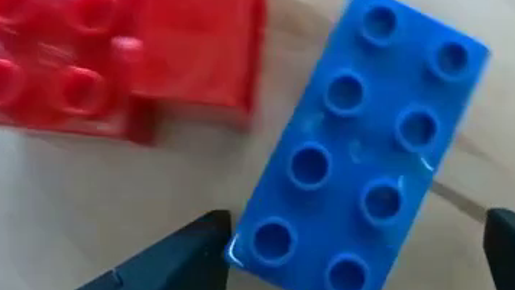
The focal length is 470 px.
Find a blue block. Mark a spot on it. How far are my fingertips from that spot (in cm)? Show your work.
Where the fingertips would meet: at (370, 234), depth ≈ 10.9 cm
Blue block: at (368, 134), depth ≈ 8.7 cm
Ahead = object depth - fingertip depth = 8.7 - 10.9 = -2.2 cm
Right of the fingertips ≈ -0.3 cm
Down from the fingertips ≈ -2.2 cm
Straight-line distance = sqrt(ahead^2 + right^2 + down^2) = sqrt((-2.2)^2 + (-0.3)^2 + (-2.2)^2) = 3.1 cm
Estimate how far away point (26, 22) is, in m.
0.092
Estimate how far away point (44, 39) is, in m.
0.093
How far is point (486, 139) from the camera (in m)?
0.117
